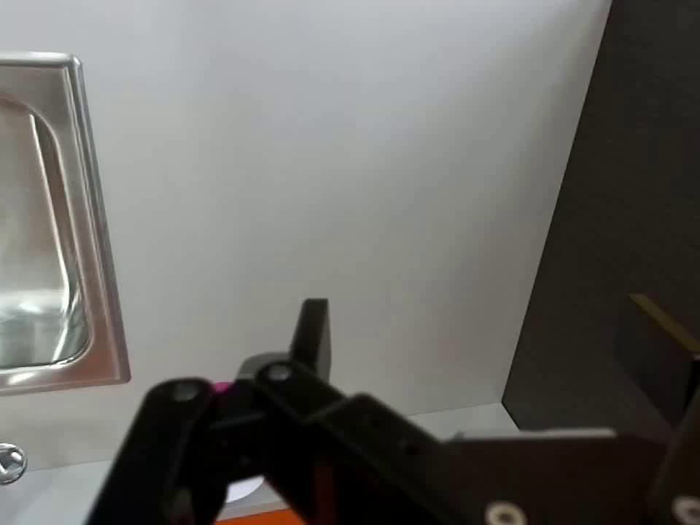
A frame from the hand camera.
[request] For this image, determine the depth of the spot at pixel (x=230, y=112).
[reply] 524 millimeters
[request] Where in the image do you see a sink, and how far from the camera (in millimetres)? Answer 'null' if you can't see it.
[reply] (x=98, y=292), 584 millimeters
